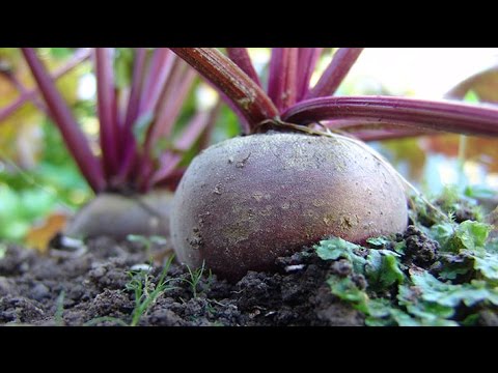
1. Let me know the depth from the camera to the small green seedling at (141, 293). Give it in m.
Around 0.213 metres.
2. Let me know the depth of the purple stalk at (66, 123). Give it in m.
Around 0.363 metres.
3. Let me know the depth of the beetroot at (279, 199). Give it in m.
Around 0.215 metres.
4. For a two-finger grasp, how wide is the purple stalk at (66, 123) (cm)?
It measures about 0.9 centimetres.
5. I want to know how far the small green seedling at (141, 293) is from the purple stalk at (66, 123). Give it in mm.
The distance is about 175 millimetres.
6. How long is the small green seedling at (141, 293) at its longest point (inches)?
Looks like 1.3 inches.
